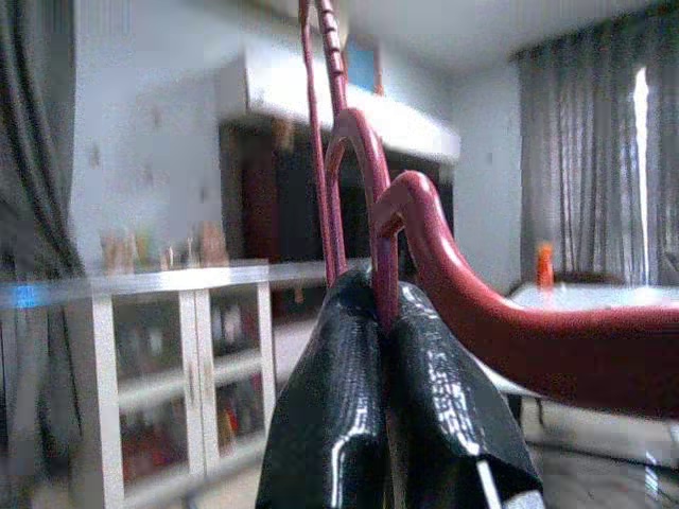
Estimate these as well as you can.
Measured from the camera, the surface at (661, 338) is 6.2 centimetres away.
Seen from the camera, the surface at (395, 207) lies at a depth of 7.3 centimetres.
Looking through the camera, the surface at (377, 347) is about 6.9 centimetres away.
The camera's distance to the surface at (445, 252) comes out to 6.3 centimetres.
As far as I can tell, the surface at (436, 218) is 6.7 centimetres from the camera.
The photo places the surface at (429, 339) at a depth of 6.7 centimetres.
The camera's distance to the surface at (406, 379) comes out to 6.4 centimetres.
